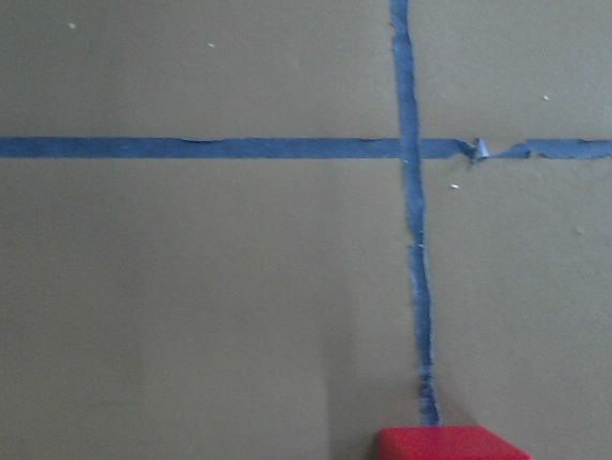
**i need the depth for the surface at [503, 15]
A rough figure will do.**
26 cm

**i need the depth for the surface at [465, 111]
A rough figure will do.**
25 cm

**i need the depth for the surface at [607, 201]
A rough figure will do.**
24 cm

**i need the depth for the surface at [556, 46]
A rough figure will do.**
25 cm

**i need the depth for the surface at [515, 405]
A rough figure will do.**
23 cm

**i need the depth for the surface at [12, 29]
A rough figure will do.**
24 cm

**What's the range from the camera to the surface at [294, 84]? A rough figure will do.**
25 cm

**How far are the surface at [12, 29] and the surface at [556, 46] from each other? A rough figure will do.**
27 cm

